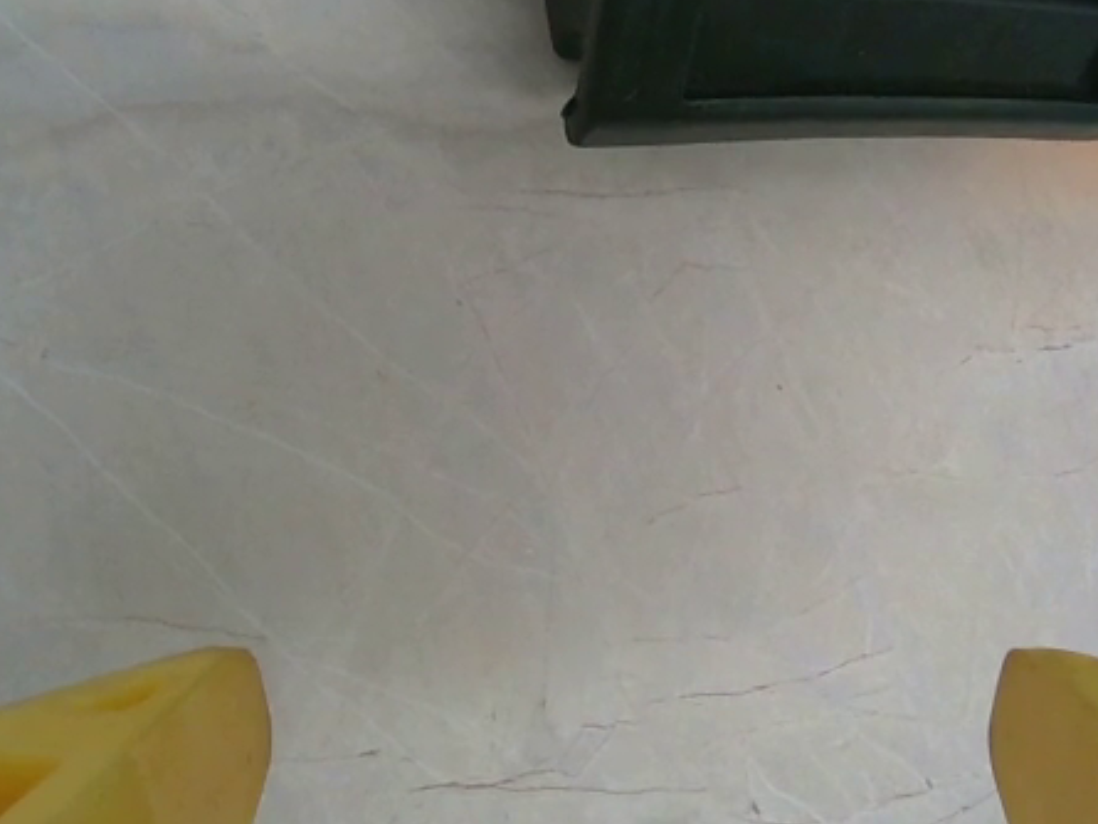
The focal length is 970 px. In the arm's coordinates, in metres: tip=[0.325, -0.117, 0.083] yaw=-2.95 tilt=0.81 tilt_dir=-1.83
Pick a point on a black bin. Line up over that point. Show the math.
Black bin: at (887, 65)
Where the gripper would land: (453, 665)
Offset right in the image ≈ 0.058 m
Offset up in the image ≈ 0.096 m
Image right, in the arm's axes = (cos(yaw), sin(yaw)) = (cos(-2.95), sin(-2.95)) = (-0.982, -0.190)
Image up, in the arm's axes = (-sin(yaw), cos(yaw)) = (0.190, -0.982)
Move = offset right · image right + offset up · image up = 0.058 · (-0.982, -0.190) + 0.096 · (0.190, -0.982) = (-0.039, -0.105) m
Target = tip + move = (0.325, -0.117) + (-0.039, -0.105) = (0.286, -0.222) m
Distance to move = √((-0.039)² + (-0.105)²) = 0.112 m
Lined up before moving (within 0.02 m)? 0.112 ≥ 0.02, so no
